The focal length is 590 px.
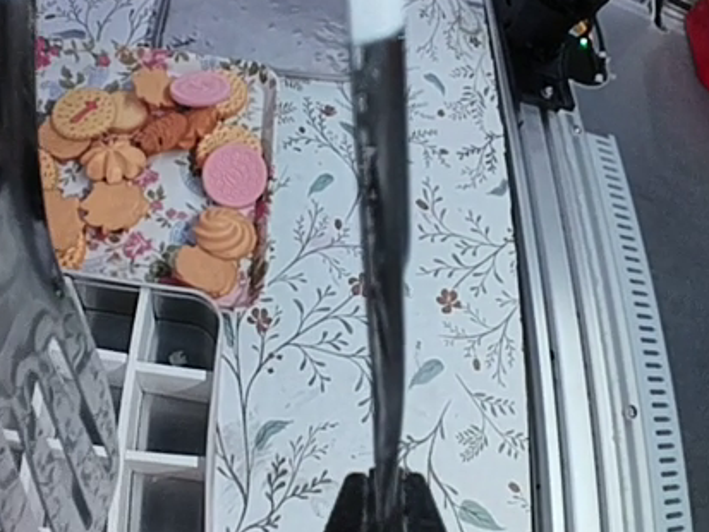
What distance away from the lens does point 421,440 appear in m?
0.354

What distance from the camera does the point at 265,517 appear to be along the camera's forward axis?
31.0cm

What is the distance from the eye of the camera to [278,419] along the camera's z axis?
338 millimetres

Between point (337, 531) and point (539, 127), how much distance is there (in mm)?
503

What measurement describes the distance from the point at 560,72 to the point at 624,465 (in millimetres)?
387

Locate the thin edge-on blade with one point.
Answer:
[385,225]

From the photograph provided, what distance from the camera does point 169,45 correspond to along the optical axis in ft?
1.470

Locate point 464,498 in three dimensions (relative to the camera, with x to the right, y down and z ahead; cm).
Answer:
(6.6, 14.6, 34.3)

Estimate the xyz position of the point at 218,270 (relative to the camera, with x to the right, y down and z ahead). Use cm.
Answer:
(-8.3, 0.3, 35.4)

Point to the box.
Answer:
(163, 362)

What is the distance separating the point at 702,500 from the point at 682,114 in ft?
1.472

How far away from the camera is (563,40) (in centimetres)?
55.1

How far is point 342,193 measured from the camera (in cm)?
42.5

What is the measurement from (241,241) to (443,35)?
1.065 ft

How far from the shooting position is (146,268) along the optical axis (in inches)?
13.96

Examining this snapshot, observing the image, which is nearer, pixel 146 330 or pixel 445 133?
pixel 146 330

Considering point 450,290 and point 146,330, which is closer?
point 146,330

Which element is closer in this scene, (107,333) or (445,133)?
(107,333)

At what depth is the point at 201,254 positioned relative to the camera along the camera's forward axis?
0.355 metres

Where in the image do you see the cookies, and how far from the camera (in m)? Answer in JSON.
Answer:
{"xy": [160, 134], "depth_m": 0.380}
